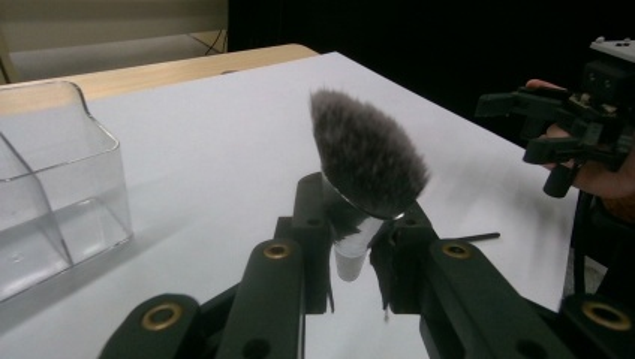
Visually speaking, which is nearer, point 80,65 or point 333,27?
point 333,27

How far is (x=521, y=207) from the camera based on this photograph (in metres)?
0.413

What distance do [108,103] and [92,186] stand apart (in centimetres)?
21.5

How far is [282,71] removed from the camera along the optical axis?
546mm

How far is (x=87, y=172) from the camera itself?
0.186 metres

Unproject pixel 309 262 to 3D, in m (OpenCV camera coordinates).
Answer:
(-0.002, 0.020, 0.078)

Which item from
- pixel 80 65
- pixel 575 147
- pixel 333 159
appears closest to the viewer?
pixel 333 159

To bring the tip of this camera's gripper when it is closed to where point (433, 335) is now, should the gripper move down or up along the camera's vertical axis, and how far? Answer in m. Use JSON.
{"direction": "down", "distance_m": 0.026}

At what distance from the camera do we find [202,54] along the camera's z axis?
186.8cm

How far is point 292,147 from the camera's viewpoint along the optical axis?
15.32 inches

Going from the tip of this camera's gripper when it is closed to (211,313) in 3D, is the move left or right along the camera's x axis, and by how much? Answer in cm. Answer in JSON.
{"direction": "left", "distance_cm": 3.1}

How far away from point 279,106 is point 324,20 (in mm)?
1002

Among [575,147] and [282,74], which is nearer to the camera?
[575,147]

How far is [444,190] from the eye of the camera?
1.309ft

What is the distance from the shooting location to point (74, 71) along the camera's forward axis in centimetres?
135.2

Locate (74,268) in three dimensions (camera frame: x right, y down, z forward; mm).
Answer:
(-165, 60, 218)

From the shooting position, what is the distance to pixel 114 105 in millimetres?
362

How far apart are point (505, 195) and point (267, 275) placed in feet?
1.454

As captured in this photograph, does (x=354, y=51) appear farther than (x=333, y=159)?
Yes

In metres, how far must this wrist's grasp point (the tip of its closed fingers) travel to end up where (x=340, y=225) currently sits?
0.033

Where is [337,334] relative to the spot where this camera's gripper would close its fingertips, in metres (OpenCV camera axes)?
(0.004, 0.103, 0.117)

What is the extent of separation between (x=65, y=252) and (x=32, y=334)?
47 millimetres

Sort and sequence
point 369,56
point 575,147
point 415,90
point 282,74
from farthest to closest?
1. point 369,56
2. point 415,90
3. point 282,74
4. point 575,147

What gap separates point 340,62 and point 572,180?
44.4 centimetres

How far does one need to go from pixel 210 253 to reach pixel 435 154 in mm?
336

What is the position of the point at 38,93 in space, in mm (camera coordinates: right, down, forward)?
(-168, -52, 194)

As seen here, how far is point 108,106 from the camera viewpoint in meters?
0.357
